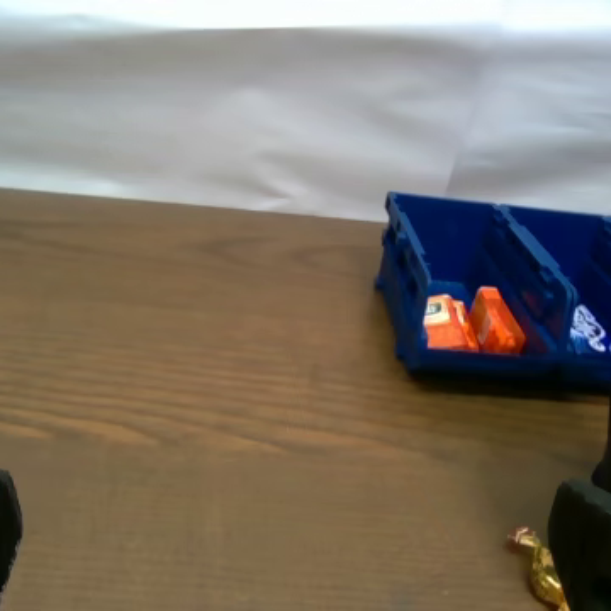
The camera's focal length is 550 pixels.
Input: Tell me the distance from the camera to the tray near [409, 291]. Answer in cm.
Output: 39.5 cm
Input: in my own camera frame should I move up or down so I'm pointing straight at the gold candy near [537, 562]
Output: Down
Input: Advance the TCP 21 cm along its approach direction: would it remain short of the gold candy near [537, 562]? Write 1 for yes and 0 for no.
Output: 0
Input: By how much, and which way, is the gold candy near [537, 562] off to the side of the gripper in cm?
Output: Right by 12.4 cm
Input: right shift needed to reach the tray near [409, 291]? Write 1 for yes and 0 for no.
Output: 1
